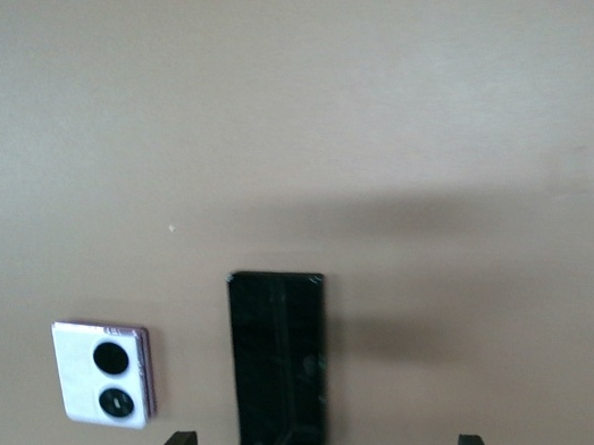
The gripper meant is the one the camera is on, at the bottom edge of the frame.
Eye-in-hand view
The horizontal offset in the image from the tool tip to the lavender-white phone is 0.193 meters left.
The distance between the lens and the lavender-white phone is 0.352 meters.
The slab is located 0.173 meters from the end effector's fingertips.
